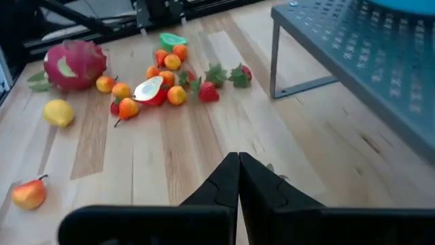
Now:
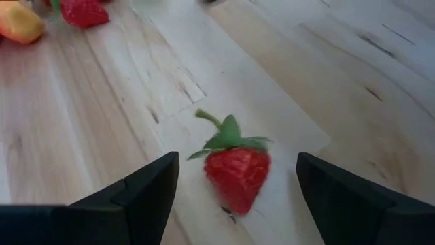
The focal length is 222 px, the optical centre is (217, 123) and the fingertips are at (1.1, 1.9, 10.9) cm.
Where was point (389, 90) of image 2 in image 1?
[369, 172]
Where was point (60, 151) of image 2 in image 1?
[189, 163]
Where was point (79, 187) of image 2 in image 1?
[196, 181]
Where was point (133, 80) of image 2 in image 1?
[227, 136]
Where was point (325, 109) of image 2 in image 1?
[327, 173]
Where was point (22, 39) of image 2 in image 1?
[176, 103]
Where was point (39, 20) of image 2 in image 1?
[185, 95]
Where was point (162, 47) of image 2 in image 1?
[245, 121]
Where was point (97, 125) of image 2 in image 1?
[207, 156]
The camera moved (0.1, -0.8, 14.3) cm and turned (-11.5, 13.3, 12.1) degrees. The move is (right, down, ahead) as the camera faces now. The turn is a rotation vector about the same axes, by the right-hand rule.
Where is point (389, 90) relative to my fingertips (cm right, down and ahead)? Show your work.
In image 1: (369, 172)
Lens distortion: small
With the camera's turn undone = (369, 172) rotated by (11.5, -13.3, -12.1) degrees = (303, 100)
Disparity in x = 303 - 389 = -86 px
Pixels from centre = 303 - 217 = 86 px
Depth = (focal length * move right - pixels from centre * move ahead) / disparity = (222 * 0.1 - 86 * 14.3) / (-86) = (22.2 - 1229.8) / (-86) = -1207.6 / (-86) = 14.0 cm
Right of the camera = (x - centre x) * depth / focal length = (389 - 217) * 14.0 / 222 = 10.8 cm
Down from the camera = (y - centre y) * depth / focal length = (90 - 123) * 14.0 / 222 = -2.1 cm
From the fingertips = (right, down, depth) - fingertips = (10.8, -2.1, 14.0) - (1.1, 1.9, 10.9) = (9.7, -4.0, 3.1) cm
Would the fingertips close on that exact spot? no
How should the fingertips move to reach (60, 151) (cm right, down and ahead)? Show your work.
In image 1: (189, 163)
Lens distortion: small
With the camera's turn undone = (189, 163) rotated by (11.5, -13.3, -12.1) degrees = (140, 130)
Disparity in x = 140 - 60 = 80 px
Pixels from centre = 140 - 217 = -77 px
Depth = (focal length * move right - pixels from centre * move ahead) / disparity = (222 * 0.1 - (-77) * 14.3) / 80 = (22.2 - (-1101.1)) / 80 = 1123.3 / 80 = 14.0 cm
Right of the camera ~ -10.1 cm
Down from the camera ~ 1.8 cm
From the fingertips = (right, down, depth) - fingertips = (-10.1, 1.8, 14.0) - (1.1, 1.9, 10.9) = (-11.2, -0.1, 3.1) cm
Would the fingertips close on that exact spot? no
